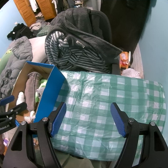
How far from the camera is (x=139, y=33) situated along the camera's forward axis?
0.62 metres

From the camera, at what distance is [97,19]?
0.34m

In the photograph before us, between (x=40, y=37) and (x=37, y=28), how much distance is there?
28.00 inches

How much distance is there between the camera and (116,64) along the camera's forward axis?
463 mm

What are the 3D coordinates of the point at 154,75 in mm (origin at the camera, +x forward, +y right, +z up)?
(407, 512, 65)

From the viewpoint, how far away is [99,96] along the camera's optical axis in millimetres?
328

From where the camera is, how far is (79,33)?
392 mm

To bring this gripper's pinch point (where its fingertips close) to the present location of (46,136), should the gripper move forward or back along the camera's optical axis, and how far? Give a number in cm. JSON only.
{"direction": "back", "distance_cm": 7.5}

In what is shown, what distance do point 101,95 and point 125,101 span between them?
0.358 feet

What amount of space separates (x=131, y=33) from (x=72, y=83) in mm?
890

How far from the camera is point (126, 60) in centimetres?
76.5

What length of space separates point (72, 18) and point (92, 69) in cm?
39.1

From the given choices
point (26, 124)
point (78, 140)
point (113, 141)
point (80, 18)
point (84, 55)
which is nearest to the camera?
point (26, 124)

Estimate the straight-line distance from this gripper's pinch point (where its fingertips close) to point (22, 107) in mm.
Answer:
151

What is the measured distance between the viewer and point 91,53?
1.650ft

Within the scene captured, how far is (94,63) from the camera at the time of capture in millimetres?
533

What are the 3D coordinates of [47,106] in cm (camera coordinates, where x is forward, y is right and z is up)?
(28.6, -14.6, -8.8)

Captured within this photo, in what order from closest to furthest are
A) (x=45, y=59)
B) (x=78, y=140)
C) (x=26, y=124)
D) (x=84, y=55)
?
(x=26, y=124)
(x=78, y=140)
(x=84, y=55)
(x=45, y=59)

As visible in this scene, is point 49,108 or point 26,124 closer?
point 26,124

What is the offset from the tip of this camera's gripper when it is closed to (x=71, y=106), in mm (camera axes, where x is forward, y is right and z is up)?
(201, -63, -62)

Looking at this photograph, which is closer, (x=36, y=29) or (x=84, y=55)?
(x=84, y=55)

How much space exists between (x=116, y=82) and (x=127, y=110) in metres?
0.13

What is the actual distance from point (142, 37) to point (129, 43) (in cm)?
20.8

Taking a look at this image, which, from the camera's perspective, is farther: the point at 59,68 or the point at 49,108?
the point at 59,68

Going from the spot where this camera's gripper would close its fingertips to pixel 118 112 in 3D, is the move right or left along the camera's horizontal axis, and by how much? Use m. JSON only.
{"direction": "right", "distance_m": 0.033}

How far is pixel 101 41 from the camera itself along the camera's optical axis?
383 mm

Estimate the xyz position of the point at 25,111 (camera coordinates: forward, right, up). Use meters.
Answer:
(0.355, -0.348, -0.158)
